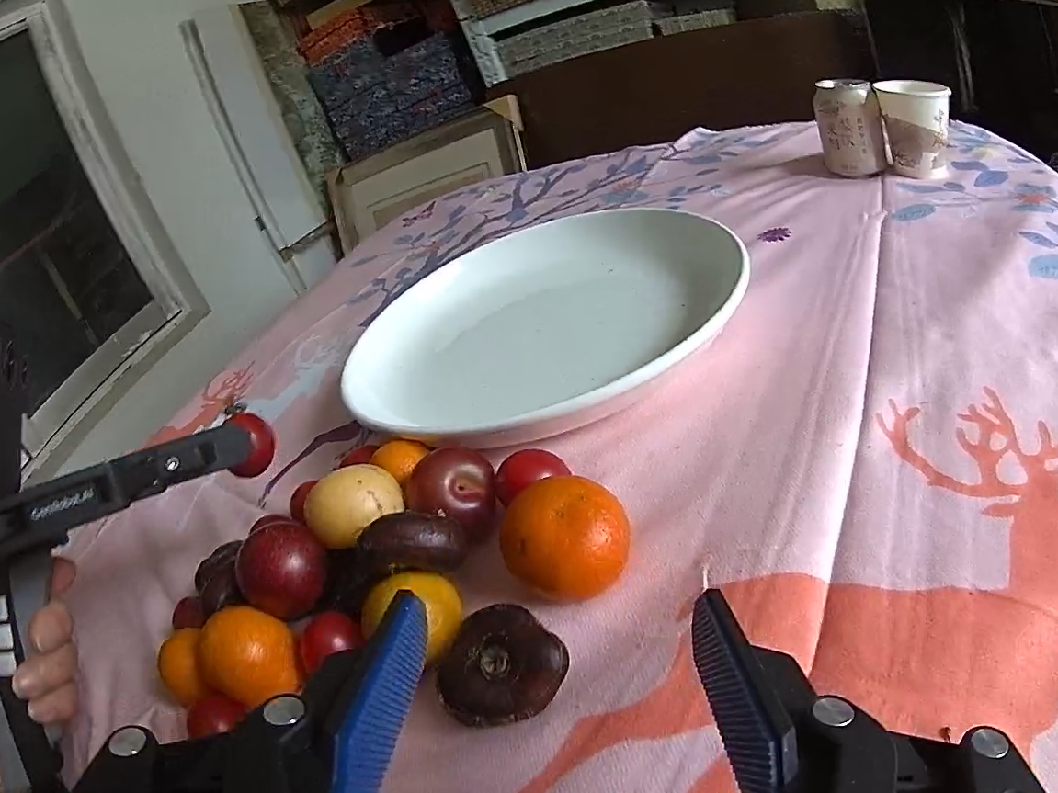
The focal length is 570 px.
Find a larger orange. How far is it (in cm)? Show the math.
Location: (565, 536)
Edges: (499, 538), (631, 538)
Span in the image = 631 - 499 = 132 px
Physical span ≈ 4.5 cm
Distance from the camera = focal length · physical span / span in the image = 570 · 4.5 / 132 = 19.4 cm
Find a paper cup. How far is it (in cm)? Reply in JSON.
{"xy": [913, 127], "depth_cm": 35.6}
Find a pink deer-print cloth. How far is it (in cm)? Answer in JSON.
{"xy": [1018, 568], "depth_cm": 14.1}
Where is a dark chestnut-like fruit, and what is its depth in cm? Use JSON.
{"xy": [501, 664], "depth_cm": 17.1}
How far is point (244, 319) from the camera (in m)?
1.366
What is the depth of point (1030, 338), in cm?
20.7
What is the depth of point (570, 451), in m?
0.266
